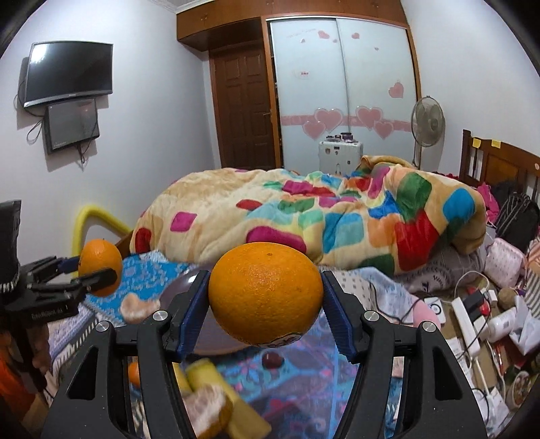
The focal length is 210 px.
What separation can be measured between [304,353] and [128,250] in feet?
2.631

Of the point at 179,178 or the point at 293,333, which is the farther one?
the point at 179,178

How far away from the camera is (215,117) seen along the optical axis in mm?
2529

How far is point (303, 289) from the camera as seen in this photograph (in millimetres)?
91

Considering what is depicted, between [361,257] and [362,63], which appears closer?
[361,257]

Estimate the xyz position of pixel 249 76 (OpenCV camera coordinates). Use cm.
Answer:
(-18.2, -188.2, 218.9)

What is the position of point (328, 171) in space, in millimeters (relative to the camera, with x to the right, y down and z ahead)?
(541, -443, 1653)

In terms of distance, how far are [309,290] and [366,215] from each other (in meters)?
0.563

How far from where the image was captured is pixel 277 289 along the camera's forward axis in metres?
0.088

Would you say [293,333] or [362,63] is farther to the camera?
[362,63]

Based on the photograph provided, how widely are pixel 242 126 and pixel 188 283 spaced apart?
2.601m

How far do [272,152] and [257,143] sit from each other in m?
0.240

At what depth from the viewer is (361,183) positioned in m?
0.955

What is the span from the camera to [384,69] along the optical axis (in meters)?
1.344

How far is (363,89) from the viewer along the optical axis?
1516 mm

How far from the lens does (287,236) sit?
1.677 ft

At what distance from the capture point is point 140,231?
72.3cm
